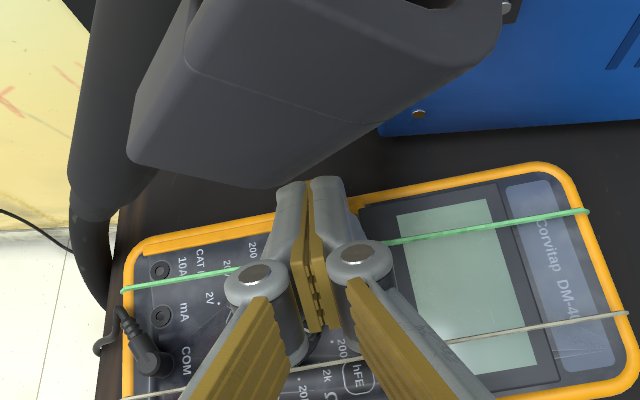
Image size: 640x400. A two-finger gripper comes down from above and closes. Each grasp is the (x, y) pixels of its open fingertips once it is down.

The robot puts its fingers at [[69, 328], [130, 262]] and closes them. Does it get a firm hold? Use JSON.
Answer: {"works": false, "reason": "misses"}

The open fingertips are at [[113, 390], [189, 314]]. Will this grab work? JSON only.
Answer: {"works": true}

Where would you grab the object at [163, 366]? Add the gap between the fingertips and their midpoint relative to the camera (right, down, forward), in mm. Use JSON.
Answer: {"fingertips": [[111, 373], [174, 310]], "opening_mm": 32, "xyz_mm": [-68, 54, 188]}

